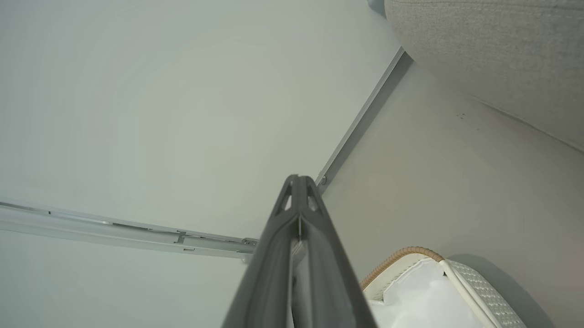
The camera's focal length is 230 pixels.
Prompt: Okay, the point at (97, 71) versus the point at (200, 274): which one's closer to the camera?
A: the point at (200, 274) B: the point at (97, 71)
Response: B: the point at (97, 71)

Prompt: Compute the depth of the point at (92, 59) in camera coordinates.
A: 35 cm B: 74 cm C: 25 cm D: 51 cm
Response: D: 51 cm

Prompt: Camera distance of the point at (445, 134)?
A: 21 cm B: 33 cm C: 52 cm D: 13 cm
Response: C: 52 cm

